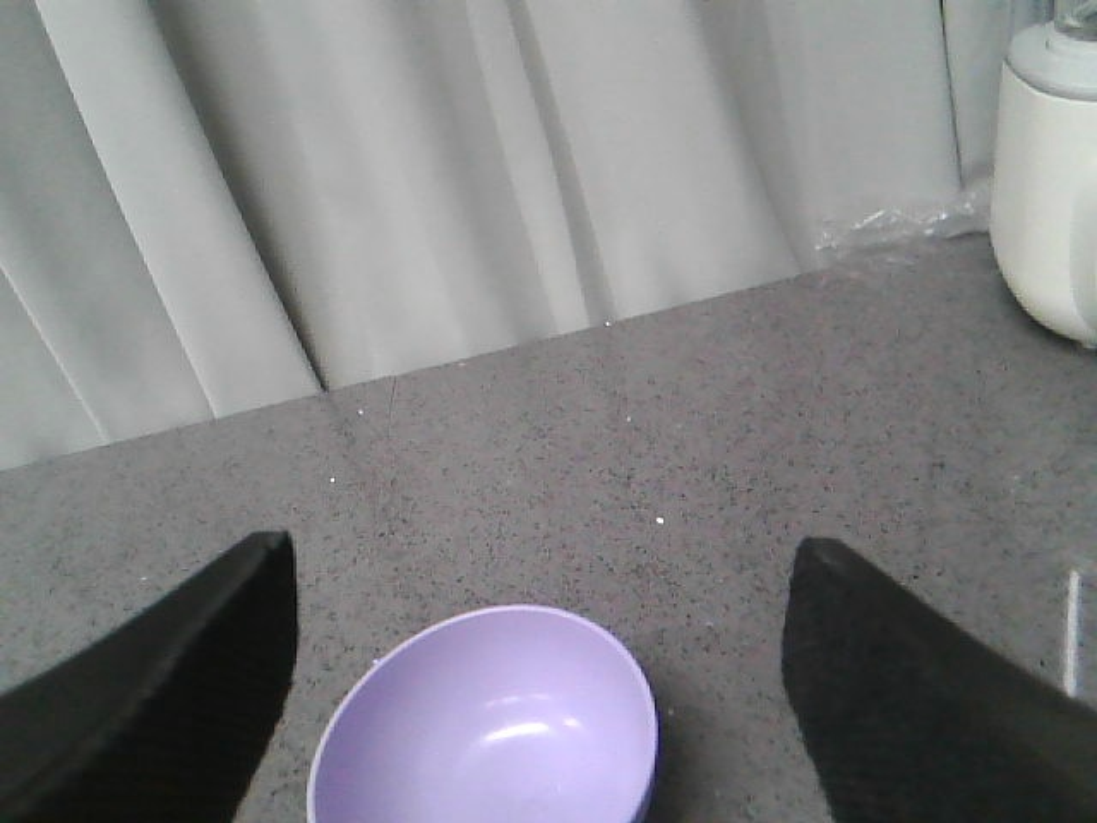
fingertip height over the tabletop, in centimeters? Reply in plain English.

The tips are 24.0 centimeters up.

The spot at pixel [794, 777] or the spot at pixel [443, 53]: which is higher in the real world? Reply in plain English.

It's the spot at pixel [443, 53].

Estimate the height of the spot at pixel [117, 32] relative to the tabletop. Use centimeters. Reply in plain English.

Its height is 30.3 centimeters.

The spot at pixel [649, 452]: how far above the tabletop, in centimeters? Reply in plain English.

Its height is 0.0 centimeters.

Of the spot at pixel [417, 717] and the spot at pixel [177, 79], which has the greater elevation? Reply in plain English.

The spot at pixel [177, 79] is higher.

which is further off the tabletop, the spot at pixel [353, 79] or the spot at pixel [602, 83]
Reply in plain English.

It's the spot at pixel [353, 79].

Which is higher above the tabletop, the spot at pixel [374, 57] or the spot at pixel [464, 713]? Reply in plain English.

The spot at pixel [374, 57] is higher.

